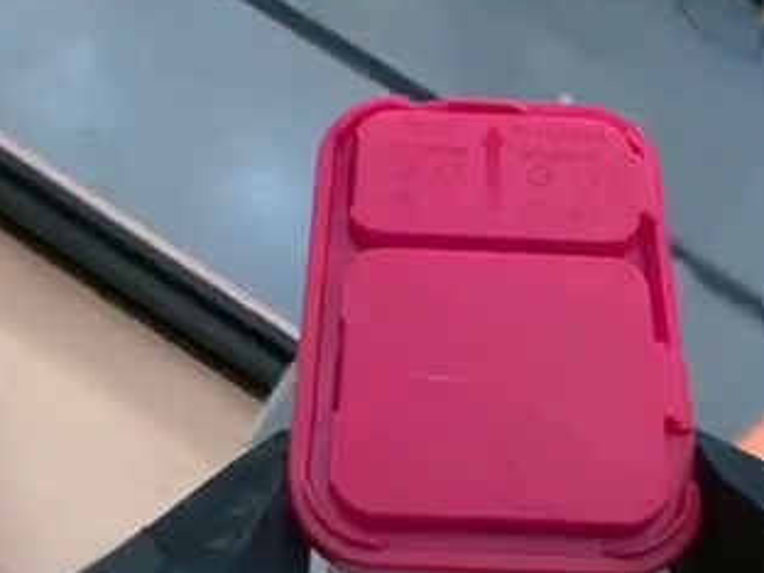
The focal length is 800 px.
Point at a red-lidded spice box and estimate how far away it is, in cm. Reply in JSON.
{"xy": [493, 334], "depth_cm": 9.1}
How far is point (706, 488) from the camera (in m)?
0.089
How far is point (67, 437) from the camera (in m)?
0.273
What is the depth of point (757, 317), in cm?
175.2
